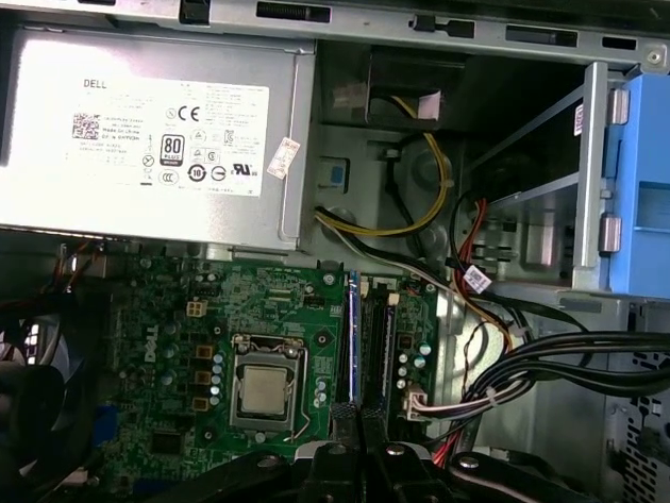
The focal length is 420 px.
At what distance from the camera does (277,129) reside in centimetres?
16.1

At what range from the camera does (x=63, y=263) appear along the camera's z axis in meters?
0.246

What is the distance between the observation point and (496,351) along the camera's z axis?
12.46 inches

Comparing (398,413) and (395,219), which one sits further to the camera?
(395,219)

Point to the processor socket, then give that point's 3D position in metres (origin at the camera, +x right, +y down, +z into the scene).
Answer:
[265, 389], at (-0.048, 0.096, 0.292)

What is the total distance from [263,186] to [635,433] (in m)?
0.322

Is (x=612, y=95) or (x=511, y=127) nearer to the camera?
(x=612, y=95)

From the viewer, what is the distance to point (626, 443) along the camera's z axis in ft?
1.009

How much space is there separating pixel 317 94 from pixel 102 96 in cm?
8.5

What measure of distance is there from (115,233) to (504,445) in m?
0.305

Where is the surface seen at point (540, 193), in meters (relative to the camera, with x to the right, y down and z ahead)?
(0.099, -0.028, 0.203)

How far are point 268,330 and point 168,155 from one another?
167 millimetres

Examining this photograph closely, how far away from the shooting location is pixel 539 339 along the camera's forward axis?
0.781 ft

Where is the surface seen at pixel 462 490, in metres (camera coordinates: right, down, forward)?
(0.029, 0.055, 0.096)

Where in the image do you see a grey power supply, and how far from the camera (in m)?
(152, 133), 0.161 m

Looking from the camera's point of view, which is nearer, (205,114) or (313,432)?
(205,114)

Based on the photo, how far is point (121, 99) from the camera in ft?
0.528

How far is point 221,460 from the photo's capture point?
29.5 centimetres

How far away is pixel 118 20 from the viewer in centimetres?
15.6
